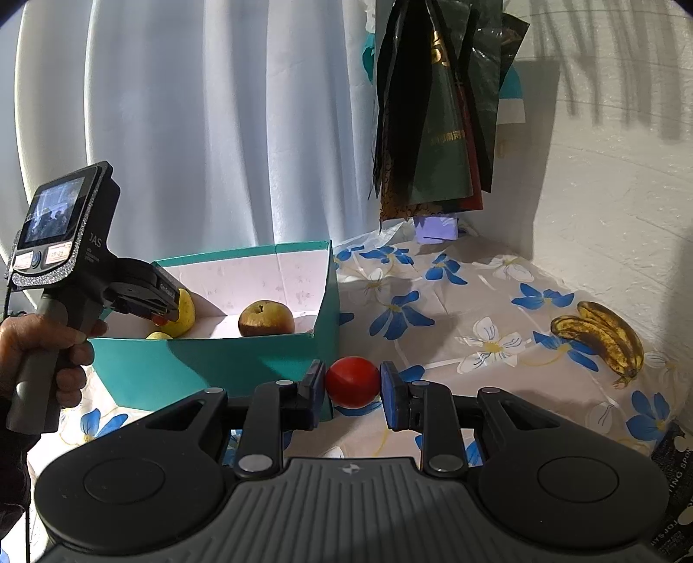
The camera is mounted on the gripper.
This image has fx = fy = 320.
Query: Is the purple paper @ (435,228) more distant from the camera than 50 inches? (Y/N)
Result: N
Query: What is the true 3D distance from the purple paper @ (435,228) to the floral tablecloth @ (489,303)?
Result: Roughly 14.7 centimeters
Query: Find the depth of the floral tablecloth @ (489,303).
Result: Roughly 44.8 centimeters
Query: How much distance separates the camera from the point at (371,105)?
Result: Roughly 55.3 centimeters
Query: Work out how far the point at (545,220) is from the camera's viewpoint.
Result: Roughly 48.8 centimeters
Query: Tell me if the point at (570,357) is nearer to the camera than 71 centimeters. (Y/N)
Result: Y
